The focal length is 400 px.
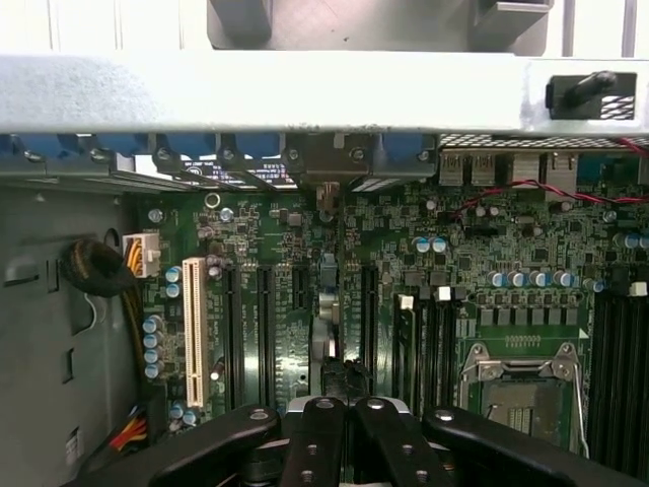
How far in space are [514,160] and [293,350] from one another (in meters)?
0.163

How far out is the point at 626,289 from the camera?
0.742 ft

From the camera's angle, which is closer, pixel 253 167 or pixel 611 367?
pixel 253 167

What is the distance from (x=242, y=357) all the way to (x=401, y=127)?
19.3cm

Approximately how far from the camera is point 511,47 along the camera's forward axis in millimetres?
245

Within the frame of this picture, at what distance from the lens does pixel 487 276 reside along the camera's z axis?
0.786 feet

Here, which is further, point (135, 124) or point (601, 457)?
point (601, 457)

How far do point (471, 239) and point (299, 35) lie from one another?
0.162m

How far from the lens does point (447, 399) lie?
0.245 metres

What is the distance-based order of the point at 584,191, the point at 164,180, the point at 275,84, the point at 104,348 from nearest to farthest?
the point at 275,84 → the point at 164,180 → the point at 104,348 → the point at 584,191

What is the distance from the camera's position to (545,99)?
3.37 inches

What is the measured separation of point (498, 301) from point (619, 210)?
3.61 inches

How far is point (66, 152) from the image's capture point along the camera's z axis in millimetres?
117

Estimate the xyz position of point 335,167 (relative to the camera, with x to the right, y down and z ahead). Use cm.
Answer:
(0.4, -2.5, 12.4)

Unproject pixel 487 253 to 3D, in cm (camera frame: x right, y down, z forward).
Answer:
(9.8, 0.3, 23.9)

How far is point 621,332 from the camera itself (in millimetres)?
242

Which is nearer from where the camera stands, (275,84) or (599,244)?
(275,84)

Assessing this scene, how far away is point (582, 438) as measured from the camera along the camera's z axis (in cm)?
24.7

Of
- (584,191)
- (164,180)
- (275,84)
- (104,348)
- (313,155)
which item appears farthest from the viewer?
(584,191)

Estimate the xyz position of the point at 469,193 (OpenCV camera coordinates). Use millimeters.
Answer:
(86, -32, 235)

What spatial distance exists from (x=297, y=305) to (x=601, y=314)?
0.605 feet

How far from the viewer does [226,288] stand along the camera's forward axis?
23.6cm

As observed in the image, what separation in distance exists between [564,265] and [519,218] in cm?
4.1
